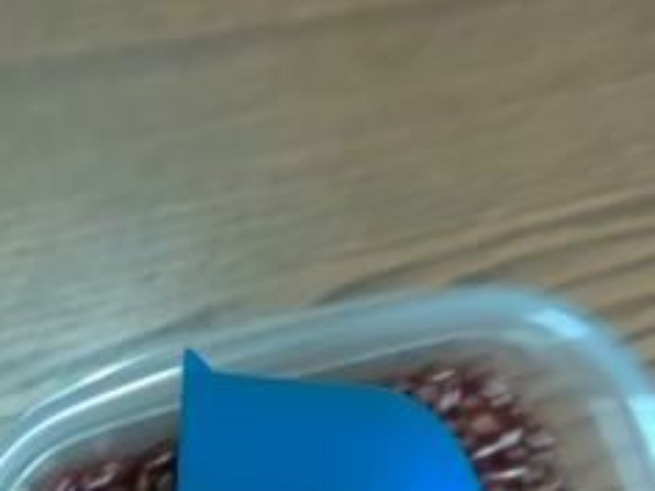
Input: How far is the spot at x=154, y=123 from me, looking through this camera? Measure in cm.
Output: In camera coordinates, the spot at x=154, y=123 has a depth of 27.9 cm.
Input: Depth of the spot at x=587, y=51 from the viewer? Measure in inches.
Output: The spot at x=587, y=51 sits 12.8 in from the camera.
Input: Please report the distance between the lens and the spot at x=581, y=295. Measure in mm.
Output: The spot at x=581, y=295 lies at roughly 295 mm from the camera.
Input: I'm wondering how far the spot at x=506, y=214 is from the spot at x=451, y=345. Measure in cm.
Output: The spot at x=451, y=345 and the spot at x=506, y=214 sit about 9.7 cm from each other.
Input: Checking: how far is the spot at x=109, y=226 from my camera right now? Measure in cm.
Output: Relative to the camera, the spot at x=109, y=226 sits at a depth of 26.4 cm.
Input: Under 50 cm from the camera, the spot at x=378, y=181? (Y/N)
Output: Y
